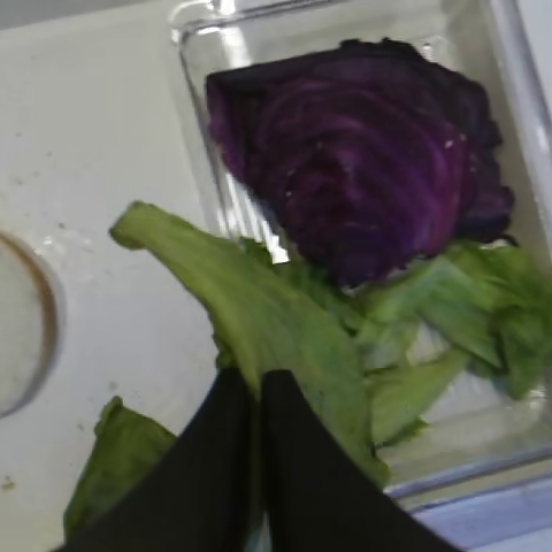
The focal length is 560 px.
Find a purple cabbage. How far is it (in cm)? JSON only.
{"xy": [365, 143], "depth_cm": 22.2}
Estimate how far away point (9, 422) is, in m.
0.253
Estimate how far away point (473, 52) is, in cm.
25.5
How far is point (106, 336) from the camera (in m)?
0.256
